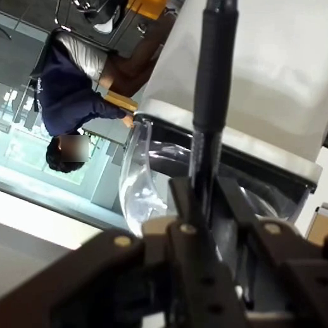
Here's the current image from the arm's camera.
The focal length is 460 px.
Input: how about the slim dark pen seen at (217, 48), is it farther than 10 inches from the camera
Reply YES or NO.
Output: NO
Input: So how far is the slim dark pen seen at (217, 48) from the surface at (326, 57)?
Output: My estimate is 8 inches.
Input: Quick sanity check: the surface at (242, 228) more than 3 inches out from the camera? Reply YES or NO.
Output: YES
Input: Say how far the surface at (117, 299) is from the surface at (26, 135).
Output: Around 213 inches, point to point.
